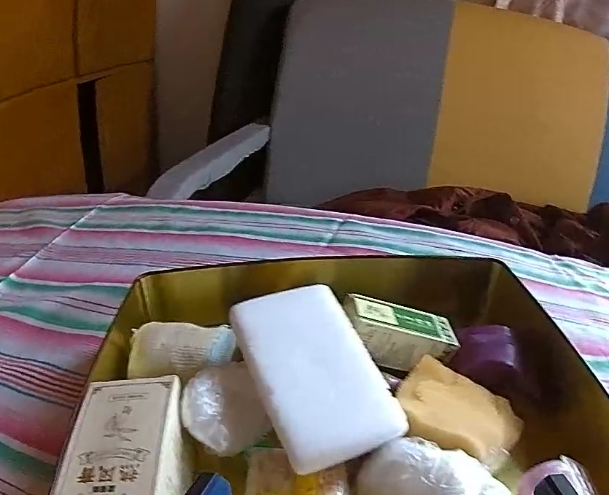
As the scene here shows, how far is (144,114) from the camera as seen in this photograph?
132.9 cm

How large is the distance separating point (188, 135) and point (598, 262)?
124.2 cm

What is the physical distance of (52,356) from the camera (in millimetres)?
310

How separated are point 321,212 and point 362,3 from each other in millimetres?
696

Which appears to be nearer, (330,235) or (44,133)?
(330,235)

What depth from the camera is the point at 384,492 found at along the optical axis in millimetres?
176

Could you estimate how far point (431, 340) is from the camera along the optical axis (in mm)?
264

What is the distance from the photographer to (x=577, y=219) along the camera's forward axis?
2.641 feet

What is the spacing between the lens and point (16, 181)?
2.854 ft

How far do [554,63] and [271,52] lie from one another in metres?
0.680

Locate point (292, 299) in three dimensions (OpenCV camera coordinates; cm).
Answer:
(-0.7, 2.8, 24.4)

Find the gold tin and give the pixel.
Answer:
(311, 275)

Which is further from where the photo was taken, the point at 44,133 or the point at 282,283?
the point at 44,133

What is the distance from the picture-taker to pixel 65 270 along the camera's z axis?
434mm

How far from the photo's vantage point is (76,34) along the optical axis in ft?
3.134

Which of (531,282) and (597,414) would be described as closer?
(597,414)

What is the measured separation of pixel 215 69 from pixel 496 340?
1305mm

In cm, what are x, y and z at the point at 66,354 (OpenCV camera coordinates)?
(-19.1, 7.2, 31.2)
